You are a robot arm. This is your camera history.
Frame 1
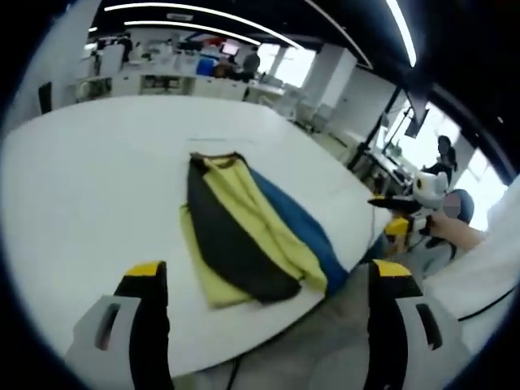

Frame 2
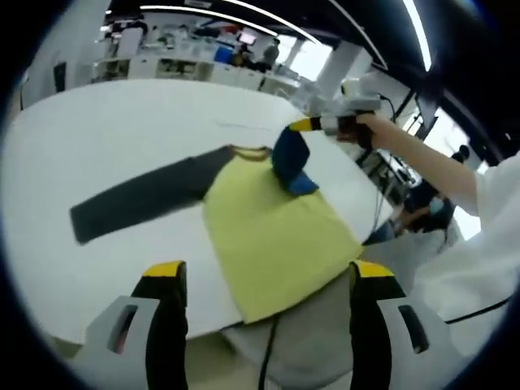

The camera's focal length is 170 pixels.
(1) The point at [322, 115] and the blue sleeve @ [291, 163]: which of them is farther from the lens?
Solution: The blue sleeve @ [291, 163], by depth.
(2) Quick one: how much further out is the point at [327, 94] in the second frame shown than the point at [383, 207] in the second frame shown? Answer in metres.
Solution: About 3.09 m further away.
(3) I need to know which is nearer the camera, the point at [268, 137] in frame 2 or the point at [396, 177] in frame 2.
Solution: The point at [268, 137] in frame 2 is closer to the camera.
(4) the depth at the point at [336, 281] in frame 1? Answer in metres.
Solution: Maybe 0.30 m.
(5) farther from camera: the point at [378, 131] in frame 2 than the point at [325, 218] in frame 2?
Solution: nope
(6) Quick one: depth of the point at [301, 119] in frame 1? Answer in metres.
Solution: Close to 3.44 m.
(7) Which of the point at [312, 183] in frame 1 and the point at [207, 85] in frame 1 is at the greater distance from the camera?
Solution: The point at [207, 85] in frame 1 is more distant.
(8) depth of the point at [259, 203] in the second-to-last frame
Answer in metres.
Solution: I'd say 0.39 m.
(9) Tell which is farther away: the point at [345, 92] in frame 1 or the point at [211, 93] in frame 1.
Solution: The point at [345, 92] in frame 1 is the farther one.
